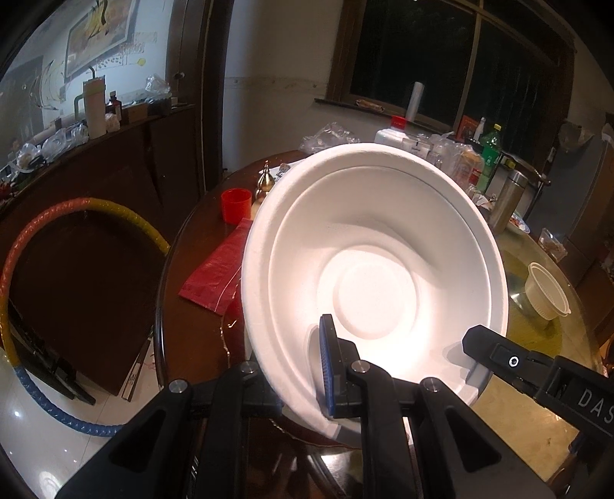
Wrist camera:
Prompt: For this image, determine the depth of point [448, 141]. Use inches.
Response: about 17.2 inches

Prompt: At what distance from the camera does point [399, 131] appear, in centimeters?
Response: about 37.2 centimeters

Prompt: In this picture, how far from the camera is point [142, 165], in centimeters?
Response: about 81.6 centimeters

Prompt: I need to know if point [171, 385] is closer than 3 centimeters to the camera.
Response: no

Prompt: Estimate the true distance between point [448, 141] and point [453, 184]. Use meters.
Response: about 0.471 meters

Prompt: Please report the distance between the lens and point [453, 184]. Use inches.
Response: about 4.6 inches

